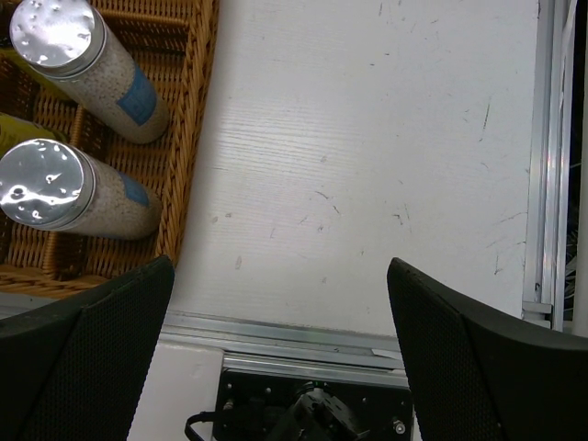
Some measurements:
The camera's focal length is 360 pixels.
Pixel [547, 333] is at a depth of 7 centimetres.
Pixel [94, 355] is at a depth of 9 centimetres.
Pixel [451, 178] is at a depth of 39 centimetres.
